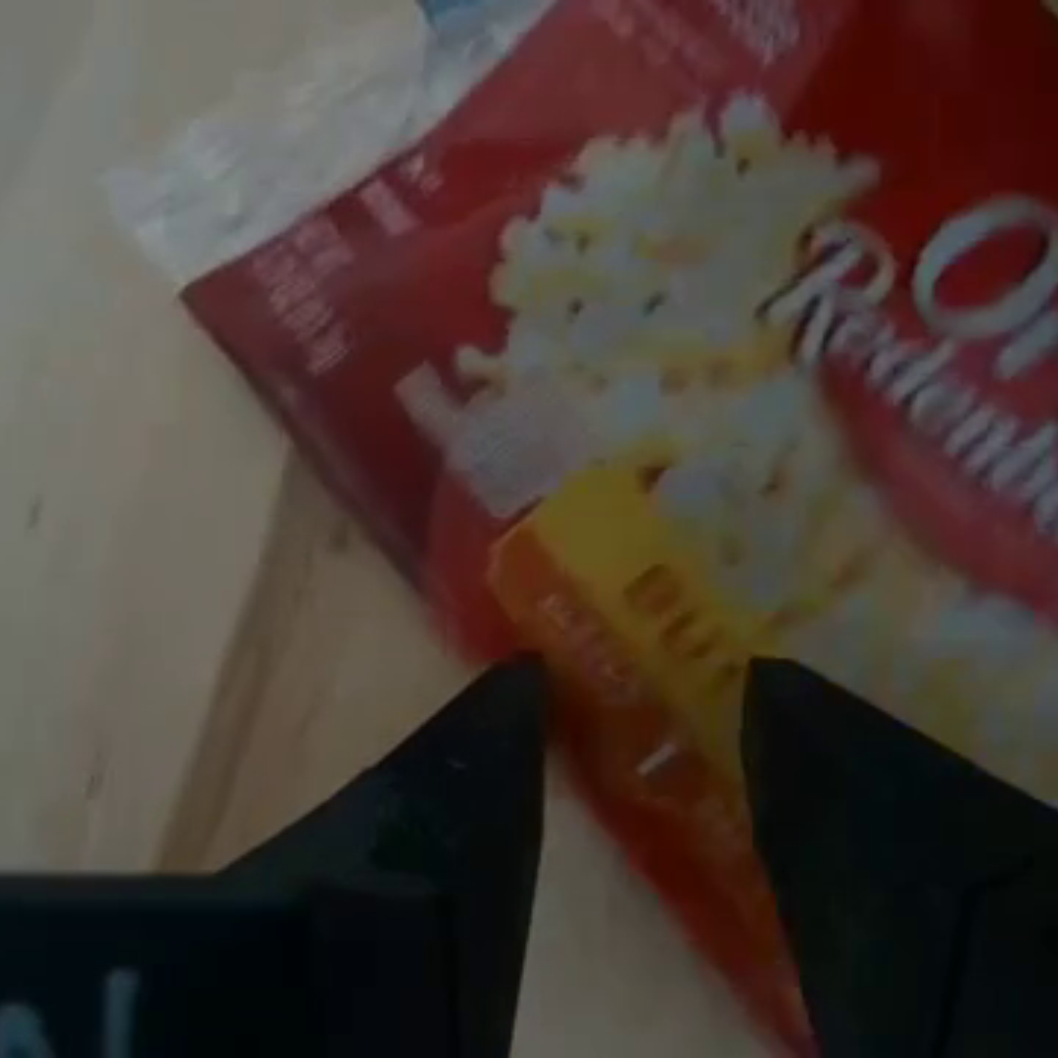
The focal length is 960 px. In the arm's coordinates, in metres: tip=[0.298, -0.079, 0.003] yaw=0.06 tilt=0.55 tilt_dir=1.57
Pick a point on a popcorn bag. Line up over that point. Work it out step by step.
Popcorn bag: at (712, 354)
Where the gripper would land: (658, 703)
Offset right in the picture: about 0.006 m
Offset up in the picture: about 0.041 m
Picture right, in the arm's axes = (cos(yaw), sin(yaw)) = (cos(0.06), sin(0.06)) = (0.998, 0.060)
Picture up, in the arm's axes = (-sin(yaw), cos(yaw)) = (-0.060, 0.998)
Move = offset right * picture right + offset up * picture up = 0.006 * (0.998, 0.060) + 0.041 * (-0.060, 0.998) = (0.004, 0.041) m
New position = tip + move = (0.298, -0.079) + (0.004, 0.041) = (0.302, -0.038) m
Length of the move = sqrt(0.004^2 + 0.041^2) = 0.041 m
Already lined up (within 0.02 m)? 0.041 >= 0.02, so no
